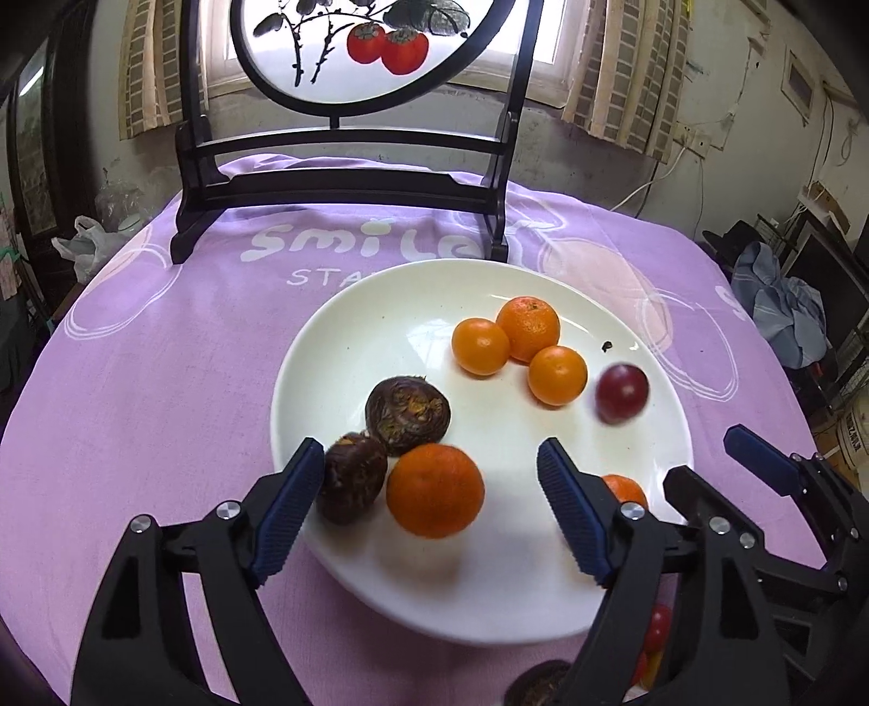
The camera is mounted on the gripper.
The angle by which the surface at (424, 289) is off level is 38 degrees.
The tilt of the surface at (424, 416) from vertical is 64 degrees.
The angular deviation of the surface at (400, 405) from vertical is 81 degrees.
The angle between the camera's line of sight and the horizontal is 50 degrees.
